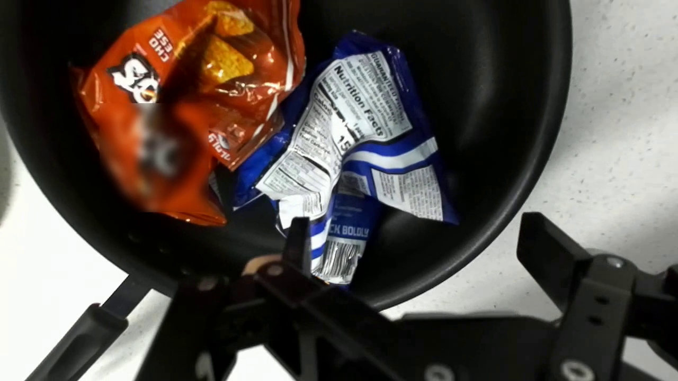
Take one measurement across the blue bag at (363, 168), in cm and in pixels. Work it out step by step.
Physical size: about 10.2 cm
Opposite edges: (287, 105), (422, 218)
Size in the image = sqrt((422 - 287)^2 + (218 - 105)^2) = 176 px
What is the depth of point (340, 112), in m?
0.197
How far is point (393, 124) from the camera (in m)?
0.201
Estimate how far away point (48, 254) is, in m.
0.295
